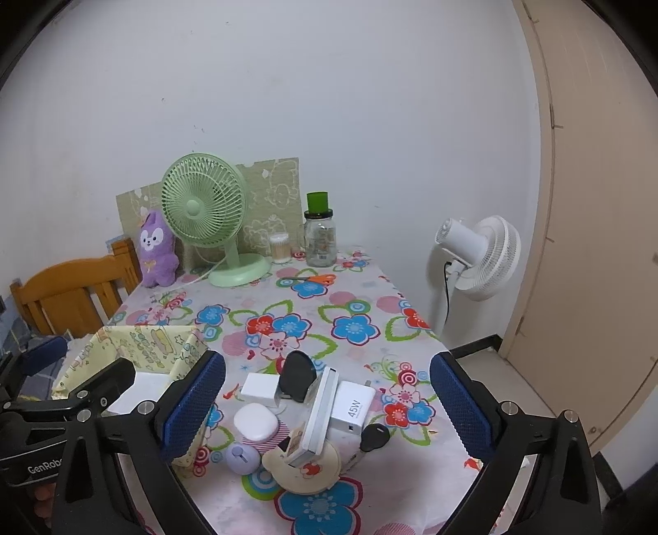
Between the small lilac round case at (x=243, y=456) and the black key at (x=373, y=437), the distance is 0.147 meters.
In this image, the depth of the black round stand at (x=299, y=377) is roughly 0.311 meters.
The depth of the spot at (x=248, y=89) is 0.532 meters.
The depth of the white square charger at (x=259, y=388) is 0.294 meters.
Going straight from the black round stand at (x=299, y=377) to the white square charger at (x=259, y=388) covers 0.054 meters.
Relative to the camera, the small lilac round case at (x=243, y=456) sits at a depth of 0.219 meters.
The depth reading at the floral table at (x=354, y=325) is 0.438 meters.
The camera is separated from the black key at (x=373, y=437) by 0.243 meters.
